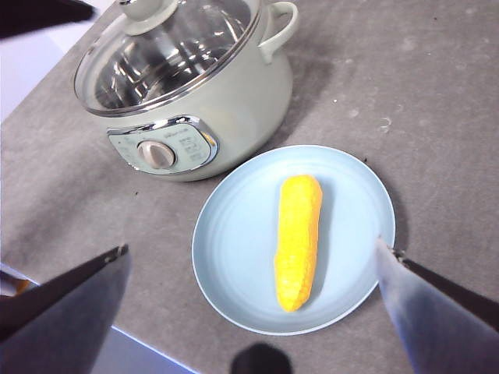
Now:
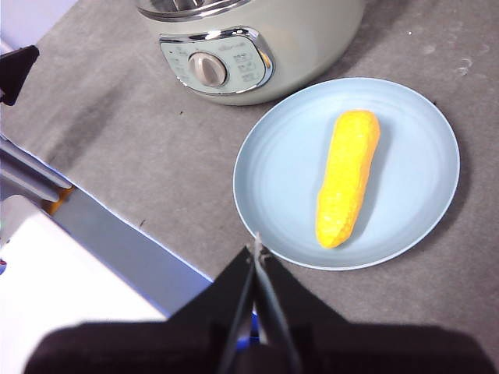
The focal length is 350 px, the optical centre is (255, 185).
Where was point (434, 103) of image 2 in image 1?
[365, 160]
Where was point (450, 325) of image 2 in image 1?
[414, 371]
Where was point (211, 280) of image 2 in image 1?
[182, 364]
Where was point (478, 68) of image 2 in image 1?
[397, 125]
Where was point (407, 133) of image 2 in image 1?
[346, 190]
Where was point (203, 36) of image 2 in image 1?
[149, 126]
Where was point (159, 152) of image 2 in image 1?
[117, 235]
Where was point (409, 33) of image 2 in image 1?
[335, 100]
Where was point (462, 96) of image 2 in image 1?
[388, 151]
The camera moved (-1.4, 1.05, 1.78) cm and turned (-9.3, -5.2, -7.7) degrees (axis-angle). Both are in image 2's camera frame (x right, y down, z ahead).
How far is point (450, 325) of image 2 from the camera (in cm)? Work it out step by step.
In image 1: (414, 371)
Lens distortion: small
Without the rotation = (414, 371) rotated by (9.3, 5.2, 7.7) degrees = (418, 330)
Parallax in x = 418 - 450 = -32 px
Pixels from centre = 418 - 255 = 163 px
Depth = (focal length * move right - pixels from centre * move ahead) / parallax = (350 * (-1.4) - 163 * 1.78) / (-32) = (-490 - 290.14) / (-32) = -780.14 / (-32) = 24.4 cm
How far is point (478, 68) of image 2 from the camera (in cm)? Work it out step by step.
In image 1: (397, 125)
Lens distortion: small
Without the rotation = (397, 125) rotated by (9.3, 5.2, 7.7) degrees = (453, 84)
Parallax in x = 453 - 478 = -25 px
Pixels from centre = 453 - 255 = 198 px
Depth = (focal length * move right - pixels from centre * move ahead) / parallax = (350 * (-1.4) - 198 * 1.78) / (-25) = (-490 - 352.44) / (-25) = -842.44 / (-25) = 33.7 cm
